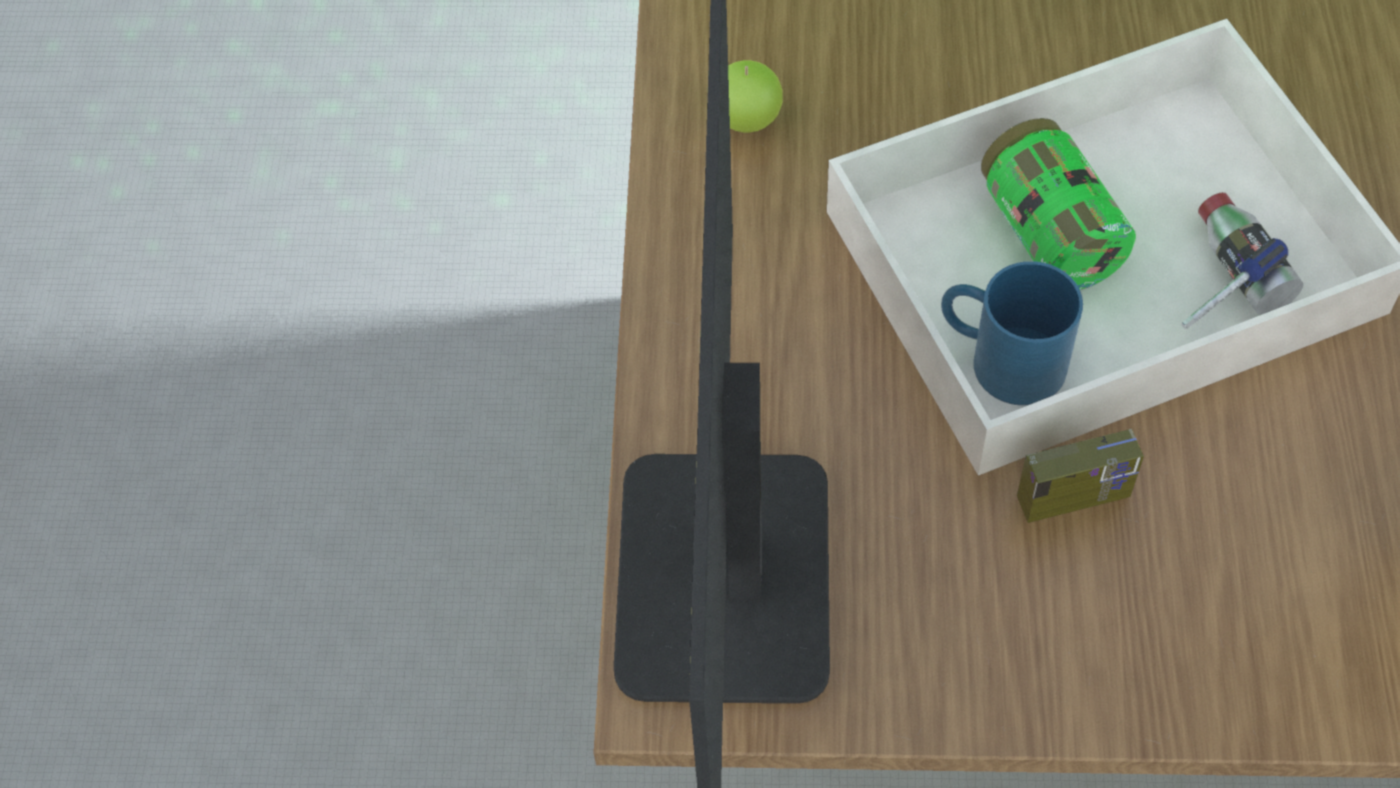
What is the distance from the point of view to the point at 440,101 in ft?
9.070

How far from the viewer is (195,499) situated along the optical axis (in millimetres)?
2431

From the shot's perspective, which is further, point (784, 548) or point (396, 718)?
point (396, 718)

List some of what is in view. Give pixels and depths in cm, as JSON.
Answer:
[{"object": "screwdriver", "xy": [1249, 272], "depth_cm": 162.0}, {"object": "mug", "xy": [1025, 314], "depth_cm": 164.2}]

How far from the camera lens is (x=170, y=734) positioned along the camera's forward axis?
226.4cm

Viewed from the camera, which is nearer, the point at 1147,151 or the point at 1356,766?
the point at 1356,766

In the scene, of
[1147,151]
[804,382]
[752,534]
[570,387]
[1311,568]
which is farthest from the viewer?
[570,387]

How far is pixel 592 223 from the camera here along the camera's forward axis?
8.663ft

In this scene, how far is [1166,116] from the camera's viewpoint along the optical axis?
5.848ft

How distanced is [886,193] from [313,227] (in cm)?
115.2

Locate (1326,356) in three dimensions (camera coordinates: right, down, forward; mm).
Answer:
(538, -32, 1643)

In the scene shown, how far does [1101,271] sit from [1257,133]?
0.230 metres

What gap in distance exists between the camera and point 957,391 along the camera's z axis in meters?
1.565

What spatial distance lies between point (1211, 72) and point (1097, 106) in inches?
4.82

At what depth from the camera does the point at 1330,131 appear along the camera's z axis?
177.1 centimetres

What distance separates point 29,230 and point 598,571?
97.4cm

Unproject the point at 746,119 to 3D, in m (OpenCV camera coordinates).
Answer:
(0.043, -0.252, 1.753)

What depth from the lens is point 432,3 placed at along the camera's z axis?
2.865 m
